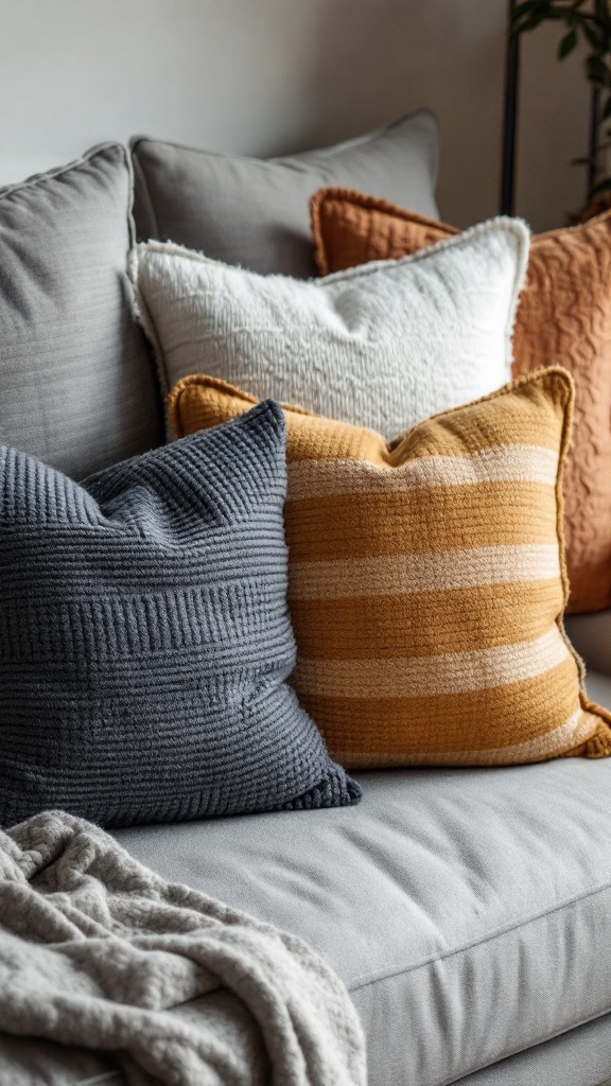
max dimension of the cream pillow at pixel (344, 326) ... 0.5 m
the cream pillow at pixel (344, 326) depth (from camera) ... 2.4 m
measured depth of the light gray pillow at pixel (275, 192) ... 2.6 m
3D distance between the cream pillow at pixel (344, 326) and the light gray pillow at pixel (275, 192) ... 0.3 m
